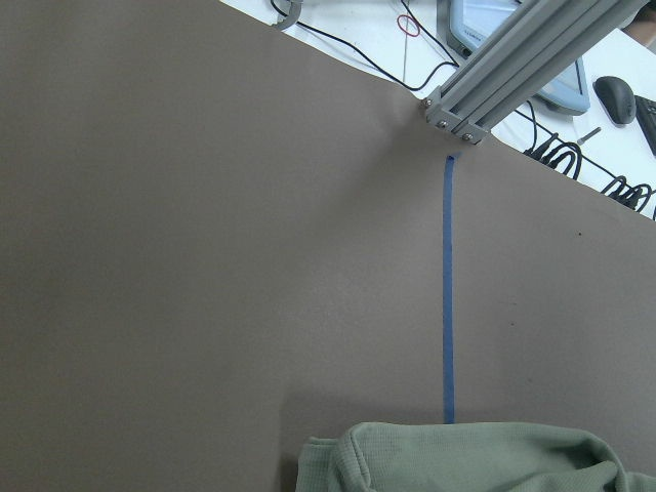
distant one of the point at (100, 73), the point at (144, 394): The point at (100, 73)
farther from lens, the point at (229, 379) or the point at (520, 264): The point at (520, 264)
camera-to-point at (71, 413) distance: 25 centimeters
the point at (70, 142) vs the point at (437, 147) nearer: The point at (70, 142)
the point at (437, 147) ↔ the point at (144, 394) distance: 35 centimeters
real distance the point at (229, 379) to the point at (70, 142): 18 centimeters
